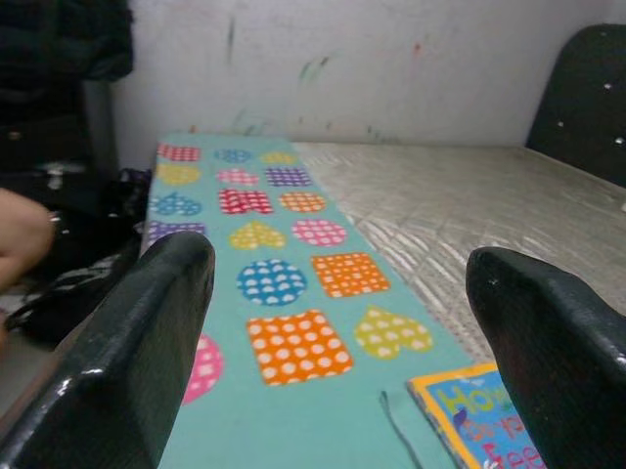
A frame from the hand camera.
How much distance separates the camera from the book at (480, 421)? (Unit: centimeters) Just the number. 48.8
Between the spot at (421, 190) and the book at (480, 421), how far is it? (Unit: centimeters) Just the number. 82.6
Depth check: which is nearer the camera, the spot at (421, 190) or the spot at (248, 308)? spot at (248, 308)
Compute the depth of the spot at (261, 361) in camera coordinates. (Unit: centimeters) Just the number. 54.8
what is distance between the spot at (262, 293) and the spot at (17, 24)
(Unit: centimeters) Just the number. 77.1
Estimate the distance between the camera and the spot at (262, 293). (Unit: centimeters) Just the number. 67.9
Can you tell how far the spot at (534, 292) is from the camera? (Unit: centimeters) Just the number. 7.5
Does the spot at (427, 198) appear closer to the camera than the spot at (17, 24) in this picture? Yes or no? No.
